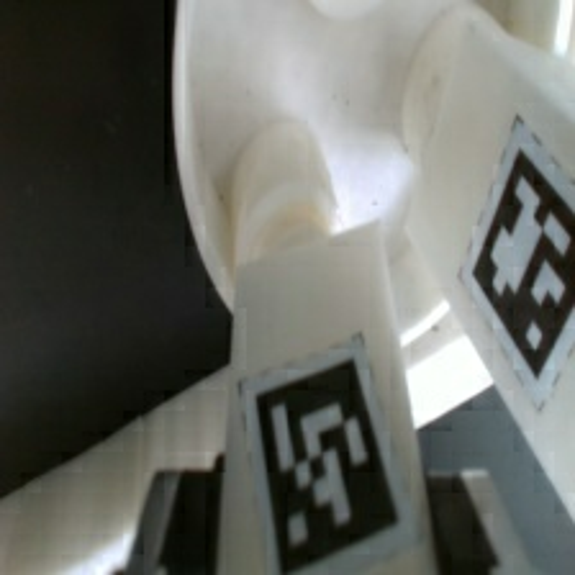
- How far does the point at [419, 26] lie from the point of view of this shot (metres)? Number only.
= 0.121
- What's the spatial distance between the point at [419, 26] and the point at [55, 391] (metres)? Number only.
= 0.146
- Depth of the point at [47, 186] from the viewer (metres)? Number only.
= 0.125
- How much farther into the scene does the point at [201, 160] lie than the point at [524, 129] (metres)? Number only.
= 0.028
